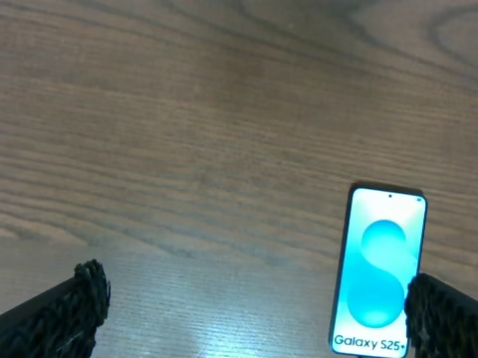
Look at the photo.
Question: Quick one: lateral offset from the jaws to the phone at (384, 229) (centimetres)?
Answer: 12.0 centimetres to the right

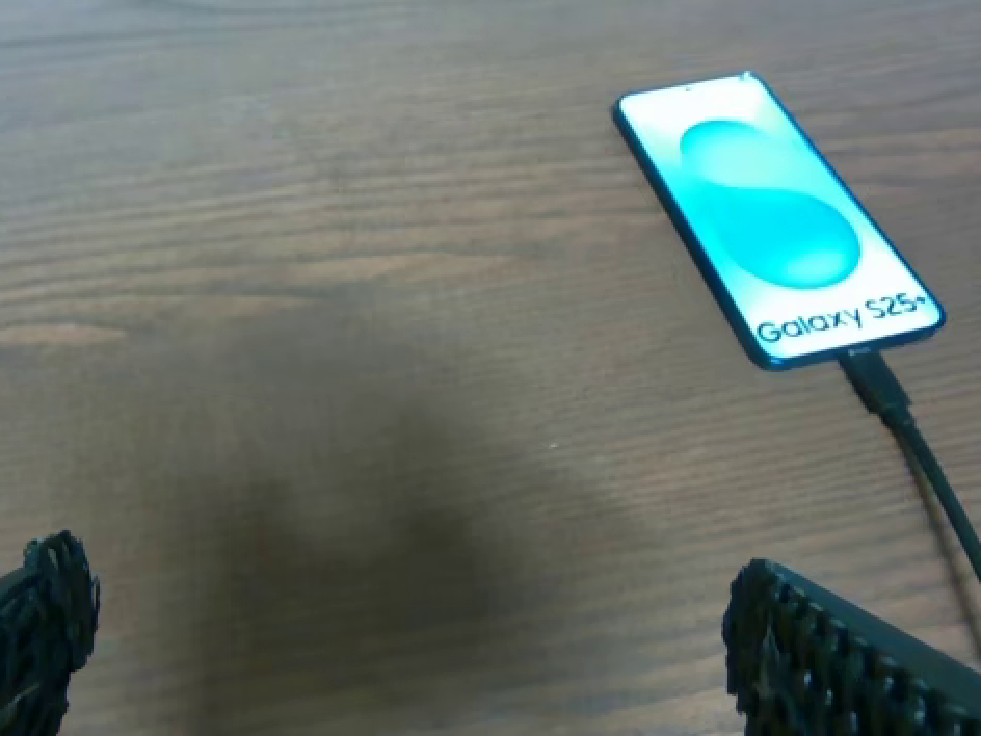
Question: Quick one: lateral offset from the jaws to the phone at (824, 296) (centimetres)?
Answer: 15.9 centimetres to the right

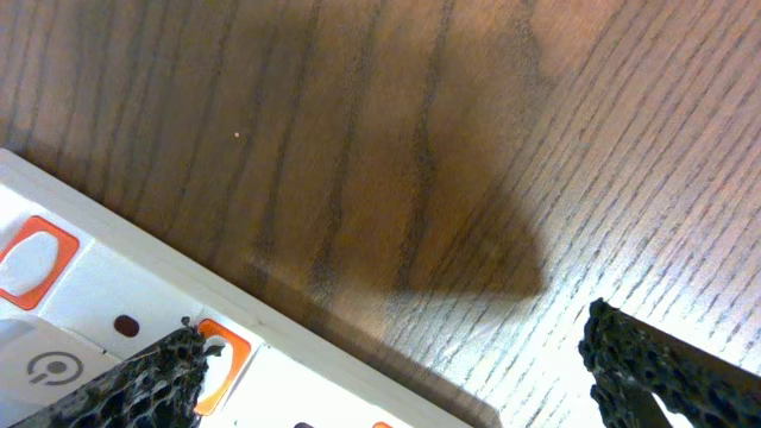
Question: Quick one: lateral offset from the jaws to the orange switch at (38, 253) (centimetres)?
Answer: 8.9 centimetres to the left

